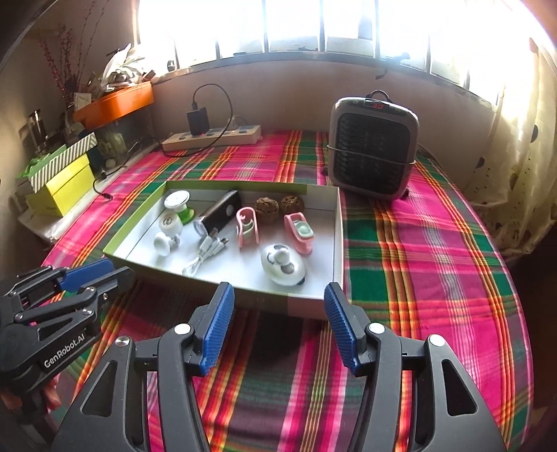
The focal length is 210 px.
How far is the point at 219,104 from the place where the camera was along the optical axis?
0.502 m

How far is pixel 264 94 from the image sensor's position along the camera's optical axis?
1.542 feet

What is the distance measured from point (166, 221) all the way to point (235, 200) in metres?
0.087

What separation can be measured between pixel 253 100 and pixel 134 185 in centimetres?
36.4

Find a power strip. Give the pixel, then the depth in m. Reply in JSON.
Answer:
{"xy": [212, 137], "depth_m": 0.445}

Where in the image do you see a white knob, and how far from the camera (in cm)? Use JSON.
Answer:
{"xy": [166, 243], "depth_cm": 20.4}

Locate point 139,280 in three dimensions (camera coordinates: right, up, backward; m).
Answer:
(-0.149, -0.052, -0.194)

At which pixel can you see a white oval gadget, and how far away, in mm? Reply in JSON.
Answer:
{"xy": [284, 266], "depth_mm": 178}

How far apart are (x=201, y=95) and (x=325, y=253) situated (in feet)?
1.835

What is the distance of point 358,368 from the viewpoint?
0.203 ft

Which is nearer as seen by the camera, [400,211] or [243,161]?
[400,211]

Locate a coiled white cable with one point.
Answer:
(205,251)

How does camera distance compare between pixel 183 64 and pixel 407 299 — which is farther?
pixel 183 64

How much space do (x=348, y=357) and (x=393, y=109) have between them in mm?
257

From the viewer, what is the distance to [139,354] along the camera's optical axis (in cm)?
6.1

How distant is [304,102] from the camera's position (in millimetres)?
467

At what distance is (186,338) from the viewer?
0.227ft

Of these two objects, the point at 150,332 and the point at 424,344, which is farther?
the point at 150,332

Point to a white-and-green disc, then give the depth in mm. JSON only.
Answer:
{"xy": [179, 203], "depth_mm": 235}

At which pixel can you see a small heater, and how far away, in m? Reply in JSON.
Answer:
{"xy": [372, 146], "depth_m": 0.229}

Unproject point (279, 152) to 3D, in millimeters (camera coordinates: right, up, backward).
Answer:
(5, 162, -408)

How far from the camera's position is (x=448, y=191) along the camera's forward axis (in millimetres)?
300

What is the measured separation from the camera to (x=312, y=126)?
508 millimetres
